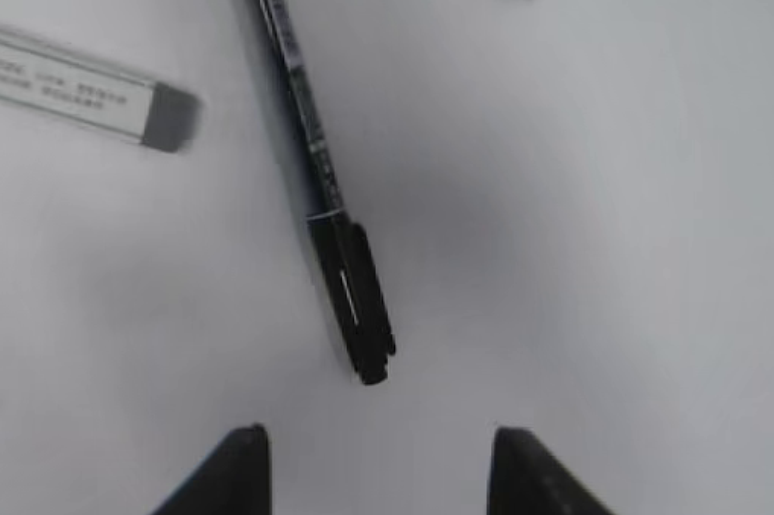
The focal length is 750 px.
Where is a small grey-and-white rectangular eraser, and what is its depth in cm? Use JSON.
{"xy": [3, 66], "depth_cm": 16.8}
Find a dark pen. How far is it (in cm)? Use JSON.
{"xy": [341, 245], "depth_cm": 19.4}
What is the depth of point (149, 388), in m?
0.202
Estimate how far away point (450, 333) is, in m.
0.216
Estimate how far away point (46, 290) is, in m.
0.190
